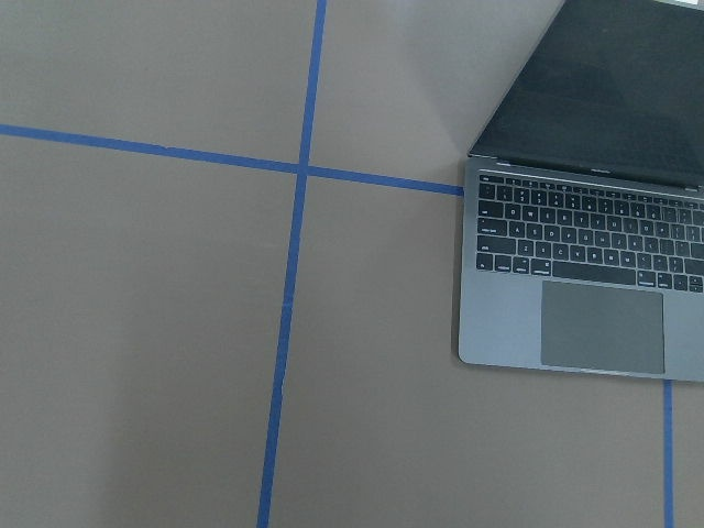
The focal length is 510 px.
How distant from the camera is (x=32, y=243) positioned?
0.470 meters

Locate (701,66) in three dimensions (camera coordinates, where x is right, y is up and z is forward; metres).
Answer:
(0.267, 0.152, 0.387)

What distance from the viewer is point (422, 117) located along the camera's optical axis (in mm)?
544

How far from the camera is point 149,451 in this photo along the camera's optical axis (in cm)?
45.4

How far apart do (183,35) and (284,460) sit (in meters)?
0.433

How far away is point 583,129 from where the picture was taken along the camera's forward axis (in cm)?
47.9

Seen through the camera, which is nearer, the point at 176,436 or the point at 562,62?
the point at 562,62

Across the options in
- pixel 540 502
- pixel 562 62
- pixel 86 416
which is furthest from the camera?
pixel 540 502

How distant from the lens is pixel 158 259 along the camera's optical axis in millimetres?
483

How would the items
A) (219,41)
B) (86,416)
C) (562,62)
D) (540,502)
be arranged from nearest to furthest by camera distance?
(562,62) → (86,416) → (540,502) → (219,41)

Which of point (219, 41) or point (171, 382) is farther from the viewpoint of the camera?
point (219, 41)

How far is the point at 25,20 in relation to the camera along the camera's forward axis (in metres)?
0.503

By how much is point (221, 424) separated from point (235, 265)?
0.483 ft

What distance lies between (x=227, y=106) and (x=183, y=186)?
0.095 metres

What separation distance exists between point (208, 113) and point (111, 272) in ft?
0.595

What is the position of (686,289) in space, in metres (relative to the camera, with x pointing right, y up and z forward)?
(0.357, -0.025, 0.543)

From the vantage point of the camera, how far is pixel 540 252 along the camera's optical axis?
1.732 ft

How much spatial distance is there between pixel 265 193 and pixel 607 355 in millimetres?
383

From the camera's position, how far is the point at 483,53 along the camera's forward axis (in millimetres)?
567

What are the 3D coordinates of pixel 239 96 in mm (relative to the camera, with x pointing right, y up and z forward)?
(-115, 173, 520)

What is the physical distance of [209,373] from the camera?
47.2cm

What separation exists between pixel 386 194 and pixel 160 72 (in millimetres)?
259

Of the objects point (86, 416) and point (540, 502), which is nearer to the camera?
point (86, 416)
